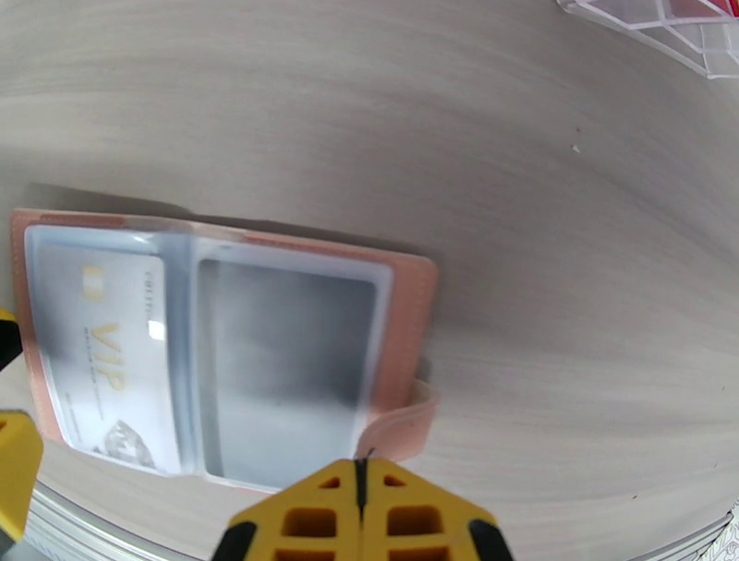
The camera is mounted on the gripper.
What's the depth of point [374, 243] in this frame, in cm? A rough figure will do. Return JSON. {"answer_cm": 11}
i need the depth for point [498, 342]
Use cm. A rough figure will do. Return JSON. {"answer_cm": 12}
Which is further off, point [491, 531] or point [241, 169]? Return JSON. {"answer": "point [241, 169]"}
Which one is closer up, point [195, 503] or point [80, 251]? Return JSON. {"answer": "point [80, 251]"}
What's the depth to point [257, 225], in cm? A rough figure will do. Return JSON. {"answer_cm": 11}
